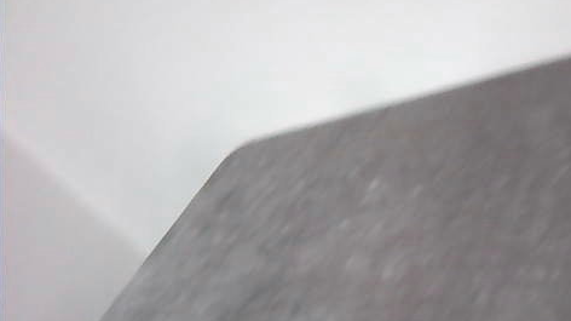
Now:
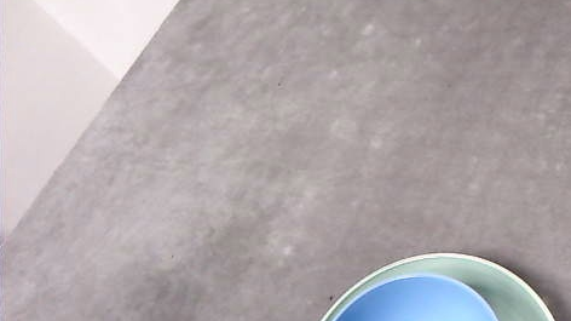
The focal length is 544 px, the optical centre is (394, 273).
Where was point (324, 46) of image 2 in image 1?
[336, 202]
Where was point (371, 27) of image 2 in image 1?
[375, 183]
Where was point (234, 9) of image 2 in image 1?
[255, 182]
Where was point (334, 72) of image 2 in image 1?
[345, 221]
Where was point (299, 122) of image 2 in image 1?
[317, 265]
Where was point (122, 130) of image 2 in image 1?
[154, 290]
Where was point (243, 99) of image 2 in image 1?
[266, 252]
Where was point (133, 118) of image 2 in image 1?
[164, 279]
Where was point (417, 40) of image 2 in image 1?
[417, 188]
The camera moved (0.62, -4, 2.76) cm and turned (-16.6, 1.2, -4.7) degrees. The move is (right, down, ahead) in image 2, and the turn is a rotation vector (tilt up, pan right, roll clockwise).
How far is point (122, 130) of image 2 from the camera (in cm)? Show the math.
Same point in image 1: (154, 290)
Lens distortion: small
With the camera's turn undone = (154, 290) rotated by (16.6, -1.2, 4.7) degrees = (136, 107)
Parallax in y = 107 - 130 = -23 px
Pixels from centre = 107 - 273 = -166 px
Depth = (focal length × move down - pixels from centre × move ahead) / parallax = (544 × (-4) - (-166) × 2.76) / (-23) = (-2176 - (-458.16)) / (-23) = -1717.84 / (-23) = 74.7 cm
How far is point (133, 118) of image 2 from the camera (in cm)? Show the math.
Same point in image 1: (164, 279)
Lens distortion: small
With the camera's turn undone = (164, 279) rotated by (16.6, -1.2, 4.7) degrees = (147, 96)
Parallax in y = 96 - 118 = -22 px
Pixels from centre = 96 - 273 = -177 px
Depth = (focal length × move down - pixels from centre × move ahead) / parallax = (544 × (-4) - (-177) × 2.76) / (-22) = (-2176 - (-488.52)) / (-22) = -1687.48 / (-22) = 76.7 cm
